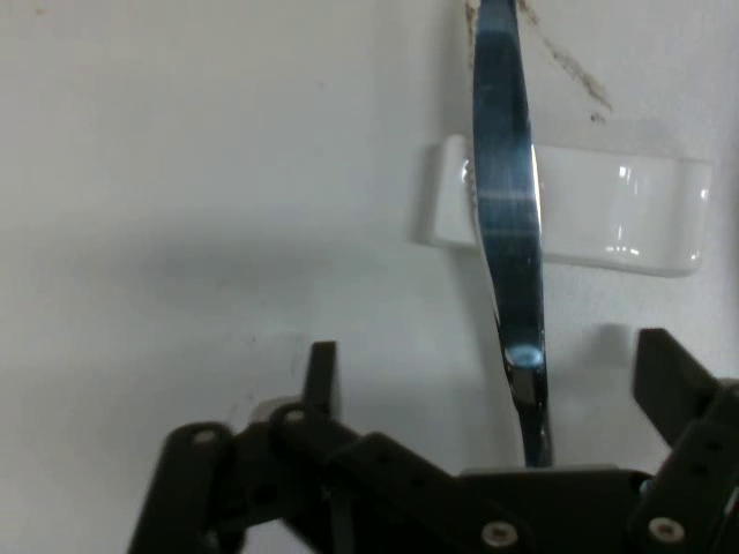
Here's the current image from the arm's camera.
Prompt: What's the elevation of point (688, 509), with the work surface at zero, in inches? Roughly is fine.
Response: Roughly 4 in

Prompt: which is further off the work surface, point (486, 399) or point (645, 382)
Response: Point (645, 382)

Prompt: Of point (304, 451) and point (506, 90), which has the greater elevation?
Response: Point (304, 451)

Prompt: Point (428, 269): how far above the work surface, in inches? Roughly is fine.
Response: Roughly 0 in

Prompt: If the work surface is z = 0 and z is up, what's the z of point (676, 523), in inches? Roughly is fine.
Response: Roughly 5 in

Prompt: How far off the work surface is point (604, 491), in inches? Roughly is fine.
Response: Roughly 4 in

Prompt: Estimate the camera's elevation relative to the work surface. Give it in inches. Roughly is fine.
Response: Roughly 8 in

